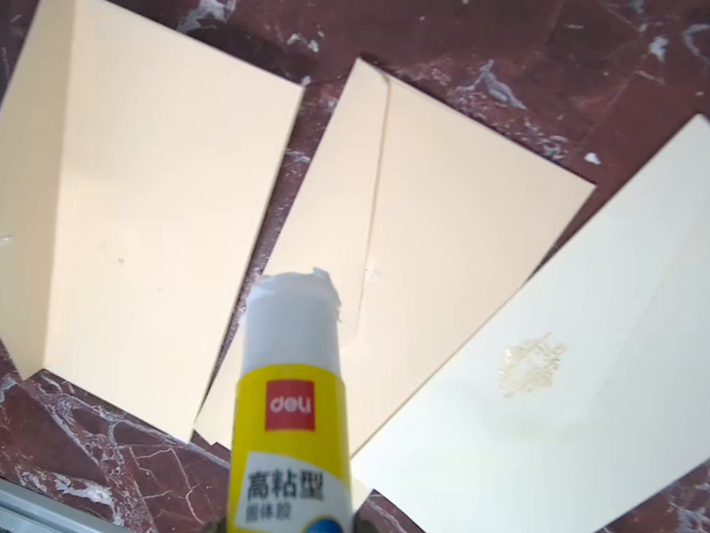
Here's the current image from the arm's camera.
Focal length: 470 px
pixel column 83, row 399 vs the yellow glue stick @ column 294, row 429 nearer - the yellow glue stick @ column 294, row 429
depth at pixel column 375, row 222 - 23.0 cm
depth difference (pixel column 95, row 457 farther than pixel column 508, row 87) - 11.1 cm
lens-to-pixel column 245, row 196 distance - 23.7 cm
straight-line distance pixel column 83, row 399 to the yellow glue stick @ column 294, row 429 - 28.1 cm
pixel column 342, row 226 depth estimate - 23.2 cm
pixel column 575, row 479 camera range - 25.2 cm
